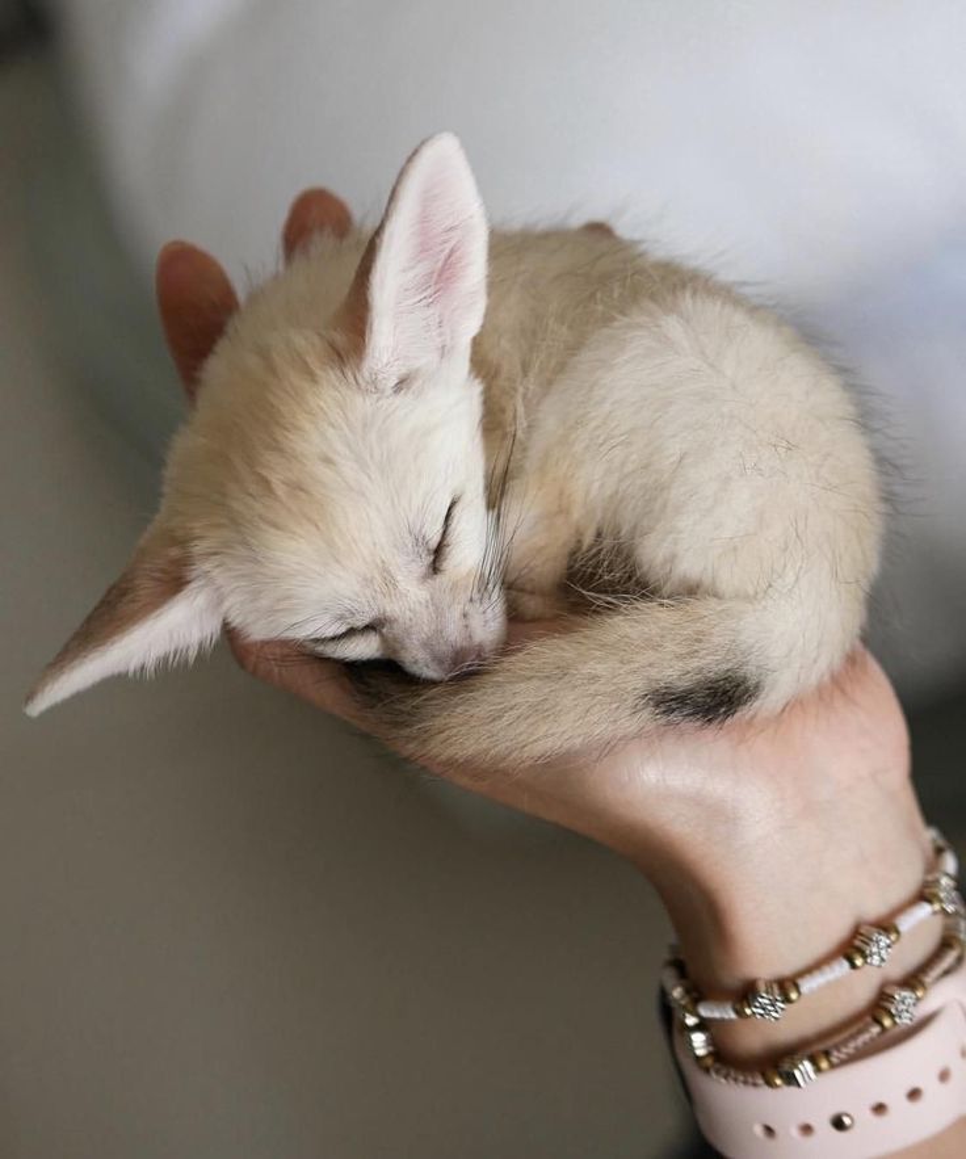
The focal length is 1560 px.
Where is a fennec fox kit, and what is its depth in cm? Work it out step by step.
Pixel: (507, 482)
Edges: (166, 475), (874, 502)
Size in pixels = √((874 − 166)² + (502 − 475)²) = 709 px
Real size ≈ 14.0 cm
Distance = focal length × real size / size in pixels = 1560 × 14.0 / 709 = 30.8 cm
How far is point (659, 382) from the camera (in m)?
0.301
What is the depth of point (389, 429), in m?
0.312
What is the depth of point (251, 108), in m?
0.427
